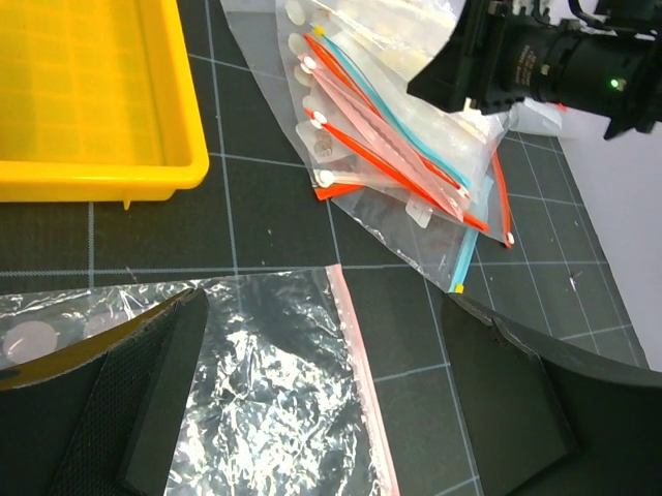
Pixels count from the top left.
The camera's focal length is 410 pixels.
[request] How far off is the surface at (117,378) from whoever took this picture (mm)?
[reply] About 87 millimeters.
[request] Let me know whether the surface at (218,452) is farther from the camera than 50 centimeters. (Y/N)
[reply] N.
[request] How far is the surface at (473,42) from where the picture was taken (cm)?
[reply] About 34.8 centimeters.
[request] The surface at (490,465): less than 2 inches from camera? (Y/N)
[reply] N.
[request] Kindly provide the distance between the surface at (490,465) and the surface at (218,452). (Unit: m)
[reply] About 0.226 meters.
